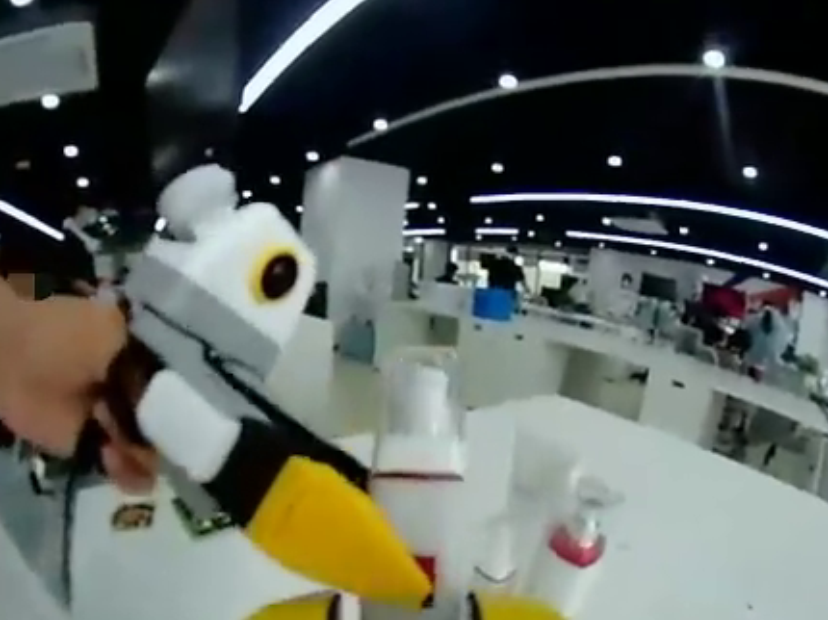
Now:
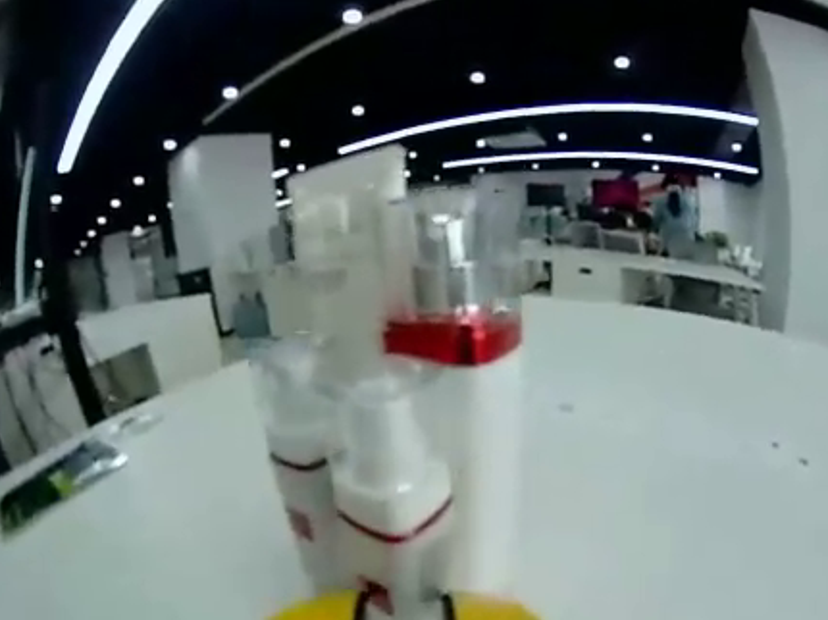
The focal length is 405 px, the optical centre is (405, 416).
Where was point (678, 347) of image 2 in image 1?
[723, 502]
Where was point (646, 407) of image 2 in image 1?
[674, 555]
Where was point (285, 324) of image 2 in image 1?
[387, 358]
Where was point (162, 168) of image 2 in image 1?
[300, 175]
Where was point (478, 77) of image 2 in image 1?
[615, 161]
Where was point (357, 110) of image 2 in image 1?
[496, 167]
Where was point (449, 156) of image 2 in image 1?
[574, 226]
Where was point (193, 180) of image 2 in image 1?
[329, 195]
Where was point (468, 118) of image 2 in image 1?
[599, 196]
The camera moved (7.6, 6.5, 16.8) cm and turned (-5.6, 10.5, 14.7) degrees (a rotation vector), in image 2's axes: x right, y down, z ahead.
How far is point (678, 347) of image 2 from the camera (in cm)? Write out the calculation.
Same point in image 1: (723, 502)
Lens distortion: too large to triangulate
Estimated depth ≈ 51.6 cm
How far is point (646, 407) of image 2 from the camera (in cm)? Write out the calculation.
Same point in image 1: (674, 555)
Lens distortion: too large to triangulate
Estimated depth ≈ 34.8 cm
